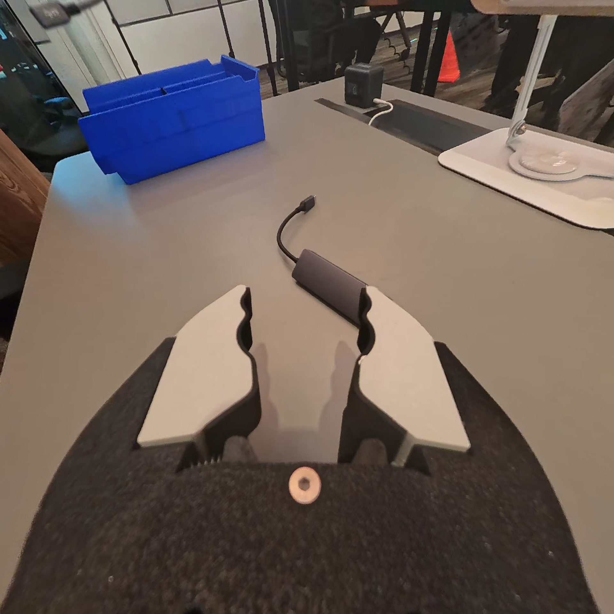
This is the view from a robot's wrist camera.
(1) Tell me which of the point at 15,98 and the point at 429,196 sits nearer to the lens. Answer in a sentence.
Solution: Of the point at 15,98 and the point at 429,196, the one in front from the camera's view is the point at 429,196.
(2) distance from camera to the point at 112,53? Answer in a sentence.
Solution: Measured from the camera, the point at 112,53 is 332.6 centimetres away.
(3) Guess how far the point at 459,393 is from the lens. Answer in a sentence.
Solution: The picture puts the point at 459,393 at a depth of 7.2 centimetres.
